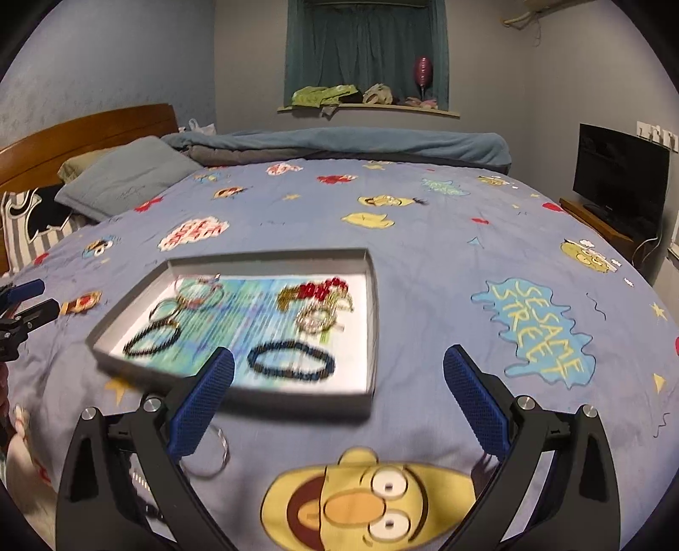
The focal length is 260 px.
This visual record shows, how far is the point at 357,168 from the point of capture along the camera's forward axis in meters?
0.920

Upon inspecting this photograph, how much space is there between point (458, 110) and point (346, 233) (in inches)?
87.33

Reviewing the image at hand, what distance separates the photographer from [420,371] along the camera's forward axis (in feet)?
0.624

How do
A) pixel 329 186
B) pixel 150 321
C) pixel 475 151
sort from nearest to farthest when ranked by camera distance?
pixel 150 321 → pixel 329 186 → pixel 475 151

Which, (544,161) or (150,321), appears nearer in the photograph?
(150,321)

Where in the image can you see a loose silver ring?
[210,456]

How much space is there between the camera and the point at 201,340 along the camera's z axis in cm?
23.1

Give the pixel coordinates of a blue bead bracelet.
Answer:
(290,360)

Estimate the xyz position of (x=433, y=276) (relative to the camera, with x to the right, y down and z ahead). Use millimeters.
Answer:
(121, -3, 307)

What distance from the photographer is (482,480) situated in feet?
0.363

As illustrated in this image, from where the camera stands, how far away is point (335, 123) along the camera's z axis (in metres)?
2.033

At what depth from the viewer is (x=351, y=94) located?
189.2cm

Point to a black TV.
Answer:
(619, 170)

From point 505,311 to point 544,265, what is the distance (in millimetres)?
167

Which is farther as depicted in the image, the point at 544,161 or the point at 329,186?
the point at 544,161

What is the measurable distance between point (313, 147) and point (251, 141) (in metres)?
0.326

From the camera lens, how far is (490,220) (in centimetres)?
46.8

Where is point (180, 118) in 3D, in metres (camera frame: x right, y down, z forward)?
(-1.233, -1.271, 1.506)

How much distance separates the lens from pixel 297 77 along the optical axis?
6.145 feet

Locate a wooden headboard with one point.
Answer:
(85, 136)

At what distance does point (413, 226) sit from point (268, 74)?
2337mm
